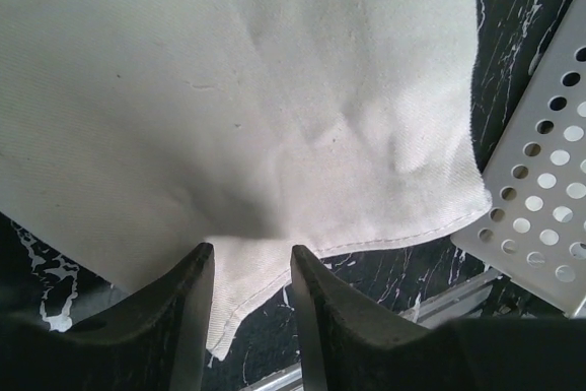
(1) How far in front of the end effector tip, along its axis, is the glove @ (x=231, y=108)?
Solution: 2.3cm
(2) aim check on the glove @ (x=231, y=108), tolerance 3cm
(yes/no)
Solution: no
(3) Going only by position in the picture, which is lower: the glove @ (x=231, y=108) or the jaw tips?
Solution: the jaw tips
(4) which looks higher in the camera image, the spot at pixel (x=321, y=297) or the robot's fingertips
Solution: the robot's fingertips
